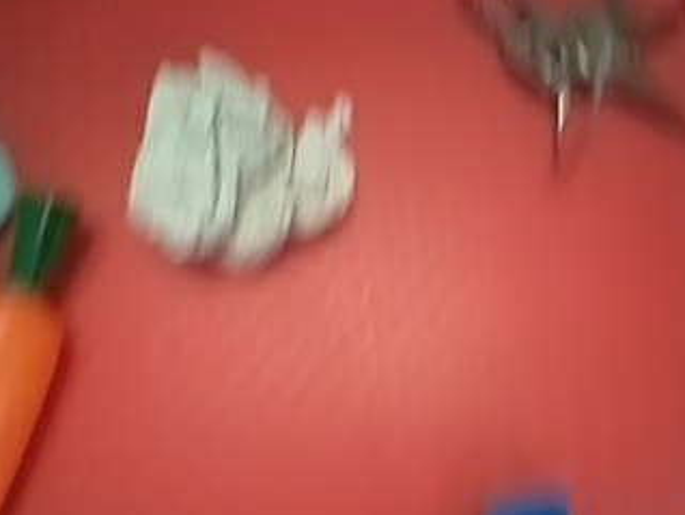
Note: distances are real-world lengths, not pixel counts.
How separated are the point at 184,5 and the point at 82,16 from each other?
36 mm

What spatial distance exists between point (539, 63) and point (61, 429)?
7.78 inches

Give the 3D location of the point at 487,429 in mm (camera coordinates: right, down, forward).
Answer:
(46, 54, 220)

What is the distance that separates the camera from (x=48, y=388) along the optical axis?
0.754 feet

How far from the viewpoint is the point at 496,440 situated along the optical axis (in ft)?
0.719

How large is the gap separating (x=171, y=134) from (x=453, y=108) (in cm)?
9.2

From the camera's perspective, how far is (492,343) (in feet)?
0.744

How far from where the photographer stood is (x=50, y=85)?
0.854 feet

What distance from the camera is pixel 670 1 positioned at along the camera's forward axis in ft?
0.823

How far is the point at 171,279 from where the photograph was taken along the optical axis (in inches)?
9.44

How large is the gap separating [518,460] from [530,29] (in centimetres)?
14.6

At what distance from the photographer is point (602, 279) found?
0.230 m

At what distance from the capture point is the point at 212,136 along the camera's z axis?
22.4cm

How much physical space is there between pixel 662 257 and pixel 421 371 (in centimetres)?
9.0

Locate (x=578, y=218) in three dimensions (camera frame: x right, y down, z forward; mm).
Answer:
(78, -14, 235)

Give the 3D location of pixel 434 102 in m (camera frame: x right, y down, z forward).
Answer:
(0.031, -0.053, 0.248)

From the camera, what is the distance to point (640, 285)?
0.229 meters

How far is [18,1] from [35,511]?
0.578ft
